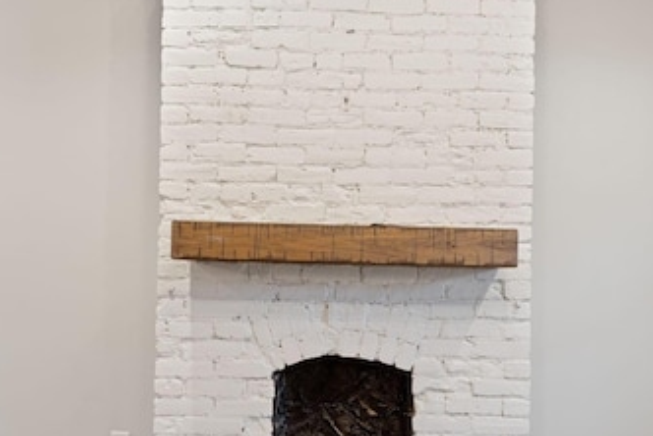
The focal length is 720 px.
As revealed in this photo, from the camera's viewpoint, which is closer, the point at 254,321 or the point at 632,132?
the point at 254,321

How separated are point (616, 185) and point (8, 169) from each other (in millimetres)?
2793

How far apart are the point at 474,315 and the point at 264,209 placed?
898mm

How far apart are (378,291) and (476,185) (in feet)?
1.81

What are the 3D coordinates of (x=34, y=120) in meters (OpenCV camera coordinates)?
(-1.33, -0.44, 3.40)

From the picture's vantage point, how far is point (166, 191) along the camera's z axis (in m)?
2.76

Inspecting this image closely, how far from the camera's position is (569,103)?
10.9 feet

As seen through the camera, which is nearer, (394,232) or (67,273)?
(394,232)

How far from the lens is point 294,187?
9.02ft

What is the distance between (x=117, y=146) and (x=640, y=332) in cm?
255

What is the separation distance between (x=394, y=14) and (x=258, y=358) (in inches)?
55.4

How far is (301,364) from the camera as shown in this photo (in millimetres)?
2958

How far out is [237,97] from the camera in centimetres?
278

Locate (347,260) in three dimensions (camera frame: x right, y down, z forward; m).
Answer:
(0.08, 0.15, 2.54)

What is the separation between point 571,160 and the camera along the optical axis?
329cm

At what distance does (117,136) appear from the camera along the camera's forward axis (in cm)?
338

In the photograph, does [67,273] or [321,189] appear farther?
[67,273]

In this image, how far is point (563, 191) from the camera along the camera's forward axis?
328cm

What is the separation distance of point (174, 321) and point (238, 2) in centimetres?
123

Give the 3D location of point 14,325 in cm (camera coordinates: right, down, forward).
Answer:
(-142, 50, 332)

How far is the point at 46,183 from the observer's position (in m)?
3.37
